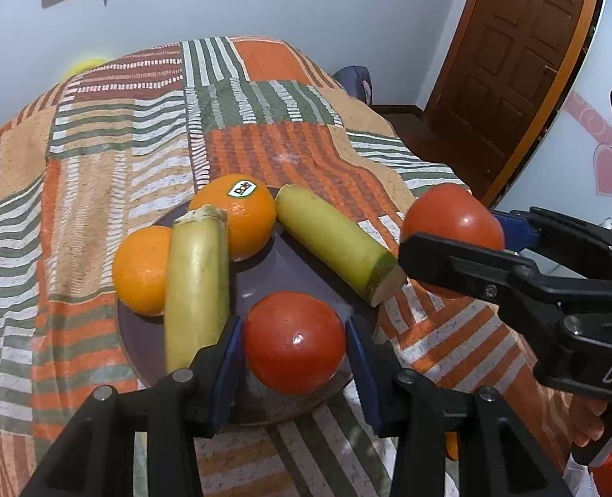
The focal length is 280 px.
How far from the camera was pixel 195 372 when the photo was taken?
0.077 metres

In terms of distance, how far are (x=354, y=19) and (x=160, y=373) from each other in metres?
1.609

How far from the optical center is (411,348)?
0.189m

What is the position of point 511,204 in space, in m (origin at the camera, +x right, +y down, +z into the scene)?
(0.921, -0.199, 0.992)

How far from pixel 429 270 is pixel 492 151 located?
1.932 meters

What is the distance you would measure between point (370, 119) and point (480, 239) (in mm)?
391

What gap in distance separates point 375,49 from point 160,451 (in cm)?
179.1

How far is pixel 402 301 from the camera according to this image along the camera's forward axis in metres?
0.209

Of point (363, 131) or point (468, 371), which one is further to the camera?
point (363, 131)

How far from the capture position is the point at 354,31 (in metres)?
1.140

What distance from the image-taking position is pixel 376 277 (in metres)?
0.166

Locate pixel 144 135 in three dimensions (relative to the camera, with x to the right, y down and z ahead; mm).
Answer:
(-200, -143, 286)

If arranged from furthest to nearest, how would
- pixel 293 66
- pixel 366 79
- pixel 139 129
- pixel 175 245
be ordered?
pixel 366 79 → pixel 293 66 → pixel 139 129 → pixel 175 245

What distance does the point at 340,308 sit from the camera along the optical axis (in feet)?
0.636

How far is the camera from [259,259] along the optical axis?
0.215 metres

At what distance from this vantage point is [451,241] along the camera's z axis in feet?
0.293

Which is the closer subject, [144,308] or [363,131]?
[144,308]

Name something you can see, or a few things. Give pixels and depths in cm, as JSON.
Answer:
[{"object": "dark plate", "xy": [296, 272], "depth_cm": 21.2}, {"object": "striped bedspread", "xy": [82, 204], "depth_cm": 20.9}]
